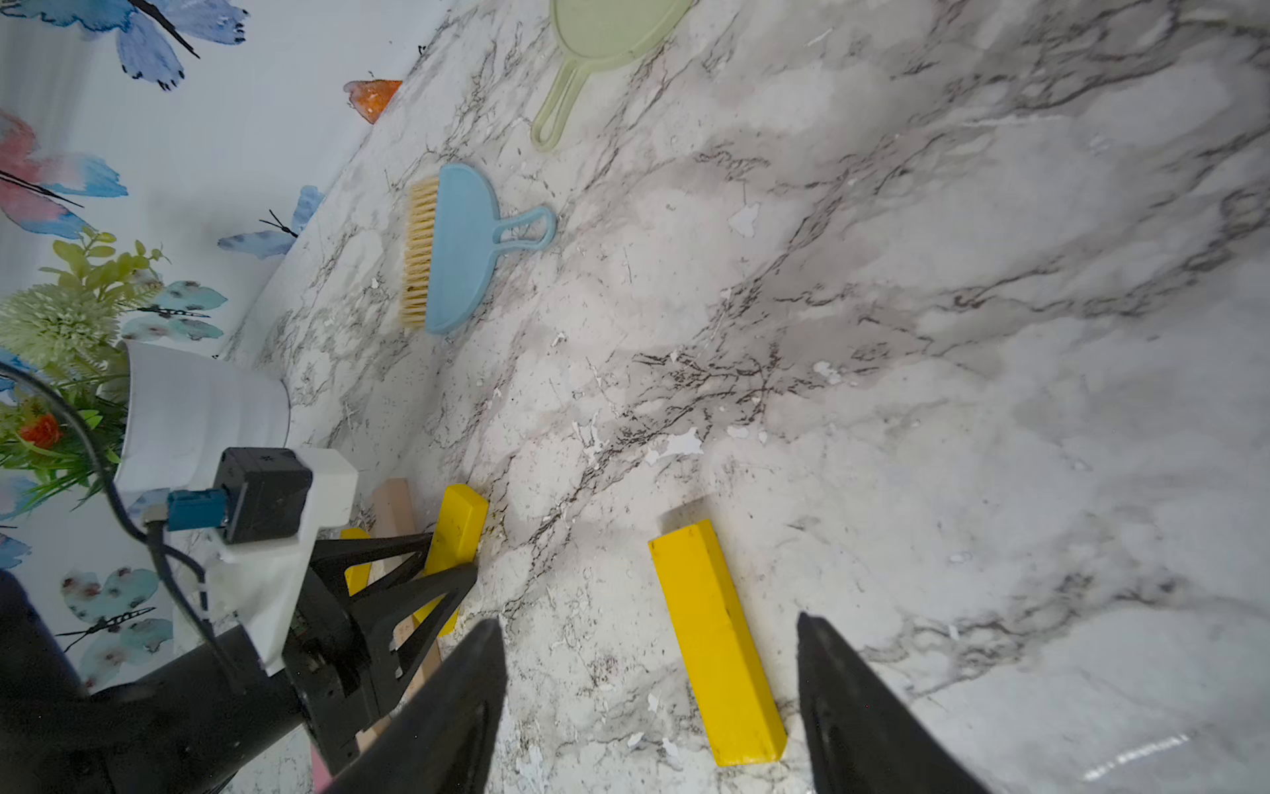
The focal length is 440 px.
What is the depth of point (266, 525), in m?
0.18
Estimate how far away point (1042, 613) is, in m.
0.15
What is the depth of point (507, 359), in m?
0.30
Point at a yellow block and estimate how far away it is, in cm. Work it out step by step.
Position in the image: (716, 643)
Edge pixels: (684, 659), (751, 637)
Size in pixels = sqrt((751 - 684)**2 + (659 - 637)**2) = 71 px
Physical size ~ 3.2 cm
Distance = focal length * physical size / size in pixels = 440 * 3.2 / 71 = 19.8 cm
